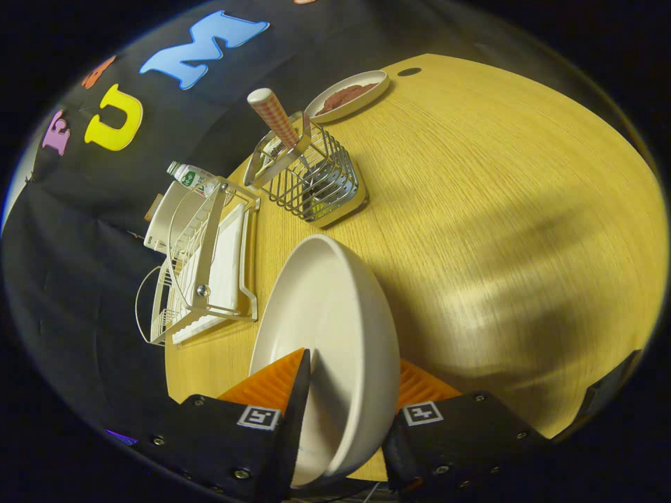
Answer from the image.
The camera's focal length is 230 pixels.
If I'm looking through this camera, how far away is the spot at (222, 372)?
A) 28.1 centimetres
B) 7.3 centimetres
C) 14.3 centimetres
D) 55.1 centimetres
A
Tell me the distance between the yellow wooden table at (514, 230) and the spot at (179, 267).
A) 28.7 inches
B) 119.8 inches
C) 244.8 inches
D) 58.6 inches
A
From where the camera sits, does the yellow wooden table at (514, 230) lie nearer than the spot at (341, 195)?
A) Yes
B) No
A
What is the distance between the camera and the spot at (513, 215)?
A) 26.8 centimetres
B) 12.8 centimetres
B
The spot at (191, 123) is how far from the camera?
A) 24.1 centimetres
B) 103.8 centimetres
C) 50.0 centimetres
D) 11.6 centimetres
C
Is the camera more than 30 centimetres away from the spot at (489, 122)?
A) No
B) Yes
A
